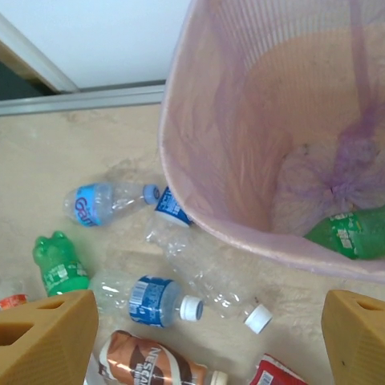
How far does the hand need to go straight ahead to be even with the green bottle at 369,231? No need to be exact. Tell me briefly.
The axial distance from the jaws to the green bottle at 369,231 is 23 centimeters.
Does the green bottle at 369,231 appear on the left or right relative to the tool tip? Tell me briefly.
With respect to the fingers, the green bottle at 369,231 is located on the right.
